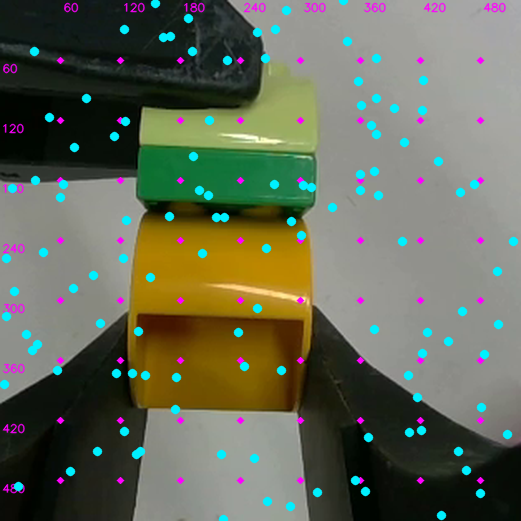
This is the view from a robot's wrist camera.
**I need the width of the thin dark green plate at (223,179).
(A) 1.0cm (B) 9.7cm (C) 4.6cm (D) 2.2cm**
(A)

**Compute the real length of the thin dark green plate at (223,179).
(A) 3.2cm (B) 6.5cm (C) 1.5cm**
(A)

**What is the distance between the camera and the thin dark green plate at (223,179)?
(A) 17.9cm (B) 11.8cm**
(B)

